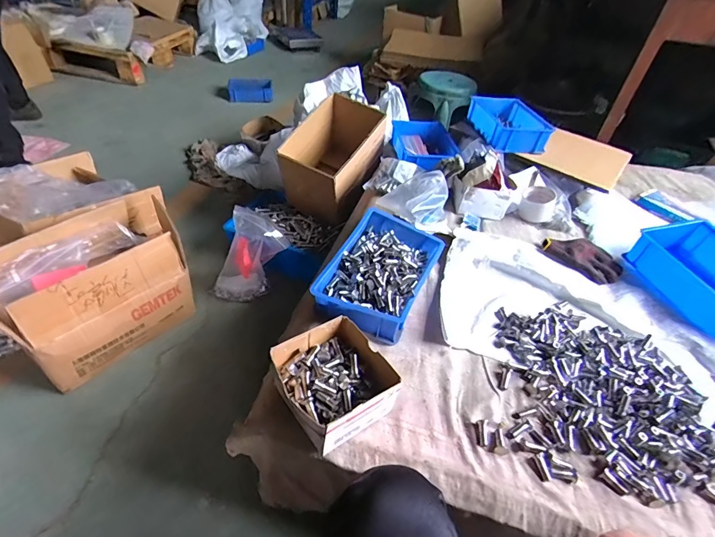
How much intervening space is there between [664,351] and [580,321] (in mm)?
149

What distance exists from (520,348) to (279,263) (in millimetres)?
701

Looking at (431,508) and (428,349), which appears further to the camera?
(428,349)

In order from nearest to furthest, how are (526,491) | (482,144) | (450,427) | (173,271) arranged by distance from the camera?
(526,491) → (450,427) → (173,271) → (482,144)

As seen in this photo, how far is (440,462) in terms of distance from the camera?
54.3 cm

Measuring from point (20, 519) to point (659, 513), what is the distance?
1.037 meters

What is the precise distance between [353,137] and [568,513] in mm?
1143

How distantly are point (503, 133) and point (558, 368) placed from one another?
0.729m

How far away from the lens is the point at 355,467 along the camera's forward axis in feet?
1.765

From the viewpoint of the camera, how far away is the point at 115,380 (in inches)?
36.29

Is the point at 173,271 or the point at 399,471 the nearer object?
the point at 399,471

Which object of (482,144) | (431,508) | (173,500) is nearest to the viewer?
(431,508)

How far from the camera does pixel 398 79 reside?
8.104ft

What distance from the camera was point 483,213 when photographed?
1014 mm

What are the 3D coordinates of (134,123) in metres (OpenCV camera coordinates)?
(-1.193, -0.774, 2.073)

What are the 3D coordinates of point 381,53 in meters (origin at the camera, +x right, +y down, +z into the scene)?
(0.148, -1.327, 2.389)

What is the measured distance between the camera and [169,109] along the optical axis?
2186 millimetres

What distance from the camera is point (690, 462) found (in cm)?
57.0

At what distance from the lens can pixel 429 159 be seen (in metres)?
1.087

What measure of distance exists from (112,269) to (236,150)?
935mm

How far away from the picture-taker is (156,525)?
0.708 meters

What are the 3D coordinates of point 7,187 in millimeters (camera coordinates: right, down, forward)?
(-901, -208, 997)

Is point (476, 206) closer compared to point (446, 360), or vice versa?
point (446, 360)
